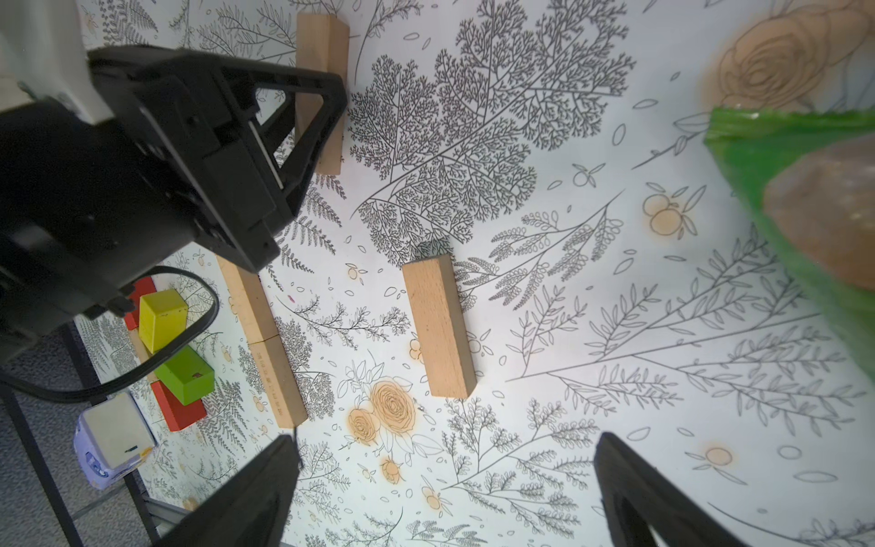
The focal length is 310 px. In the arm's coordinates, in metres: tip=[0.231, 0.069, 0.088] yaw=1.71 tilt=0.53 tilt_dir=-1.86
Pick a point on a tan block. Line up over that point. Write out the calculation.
Tan block: at (429, 278)
Spot straight below the gripper: (514, 342)
Error right in the image ≈ -0.043 m
Error up in the image ≈ 0.030 m
Image right, in the arm's axes = (cos(yaw), sin(yaw)) = (cos(1.71), sin(1.71)) = (-0.139, 0.990)
Image up, in the arm's axes = (-sin(yaw), cos(yaw)) = (-0.990, -0.139)
Move = error right × image right + error up × image up = -0.043 × (-0.139, 0.990) + 0.030 × (-0.990, -0.139) = (-0.024, -0.047) m
New position = tip + move = (0.231, 0.069) + (-0.024, -0.047) = (0.207, 0.022) m
Length of the move = √((-0.024)² + (-0.047)²) = 0.053 m
Lined up to begin with (within 0.02 m)? 0.053 ≥ 0.02, so no
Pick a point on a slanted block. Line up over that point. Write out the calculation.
Slanted block: at (162, 306)
Spot straight below the gripper: (514, 342)
Error right in the image ≈ -0.365 m
Error up in the image ≈ -0.040 m (measured in the arm's xy plane; from this camera angle, the point appears above the landing spot)
Image right, in the arm's axes = (cos(yaw), sin(yaw)) = (cos(1.71), sin(1.71)) = (-0.139, 0.990)
Image up, in the arm's axes = (-sin(yaw), cos(yaw)) = (-0.990, -0.139)
Move = error right × image right + error up × image up = -0.365 × (-0.139, 0.990) + (-0.040) × (-0.990, -0.139) = (0.090, -0.356) m
New position = tip + move = (0.231, 0.069) + (0.090, -0.356) = (0.321, -0.287) m
Length of the move = √(0.090² + (-0.356)²) = 0.367 m
Lined up to begin with (within 0.02 m)? 0.367 ≥ 0.02, so no
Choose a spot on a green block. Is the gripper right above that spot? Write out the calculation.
Green block: at (187, 374)
Spot straight below the gripper: (514, 342)
Error right in the image ≈ -0.340 m
Error up in the image ≈ -0.108 m
Image right, in the arm's axes = (cos(yaw), sin(yaw)) = (cos(1.71), sin(1.71)) = (-0.139, 0.990)
Image up, in the arm's axes = (-sin(yaw), cos(yaw)) = (-0.990, -0.139)
Move = error right × image right + error up × image up = -0.340 × (-0.139, 0.990) + (-0.108) × (-0.990, -0.139) = (0.154, -0.322) m
New position = tip + move = (0.231, 0.069) + (0.154, -0.322) = (0.385, -0.253) m
Length of the move = √(0.154² + (-0.322)²) = 0.357 m
Lined up (within 0.02 m)? 0.357 ≥ 0.02, so no
